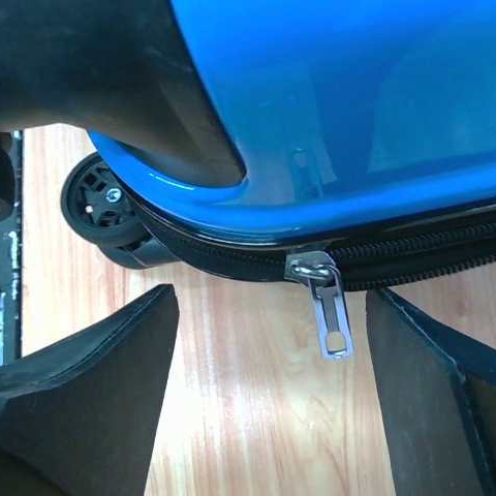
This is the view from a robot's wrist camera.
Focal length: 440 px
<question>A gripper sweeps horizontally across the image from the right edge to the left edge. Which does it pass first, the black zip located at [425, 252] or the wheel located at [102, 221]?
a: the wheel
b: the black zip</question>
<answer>b</answer>
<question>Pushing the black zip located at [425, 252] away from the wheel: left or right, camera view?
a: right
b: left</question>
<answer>a</answer>
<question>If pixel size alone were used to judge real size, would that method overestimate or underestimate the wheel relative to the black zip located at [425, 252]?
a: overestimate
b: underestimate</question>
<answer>b</answer>
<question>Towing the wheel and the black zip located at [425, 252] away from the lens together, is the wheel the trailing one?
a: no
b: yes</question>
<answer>a</answer>
